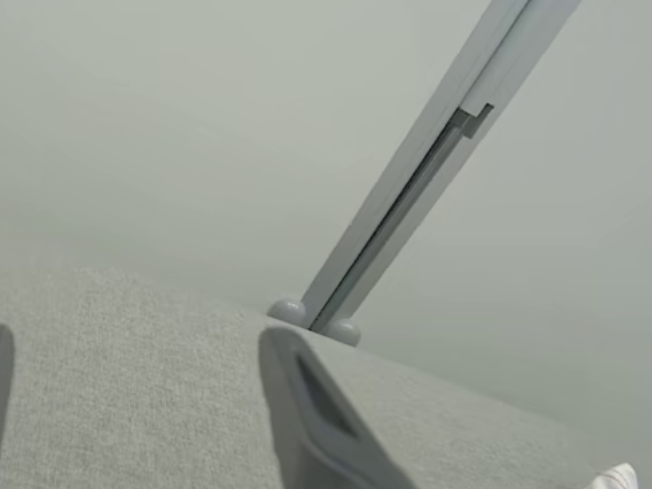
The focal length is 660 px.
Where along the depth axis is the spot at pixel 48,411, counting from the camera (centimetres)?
23.8
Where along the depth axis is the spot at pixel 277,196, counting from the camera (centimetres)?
68.2
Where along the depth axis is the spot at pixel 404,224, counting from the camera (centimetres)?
73.1
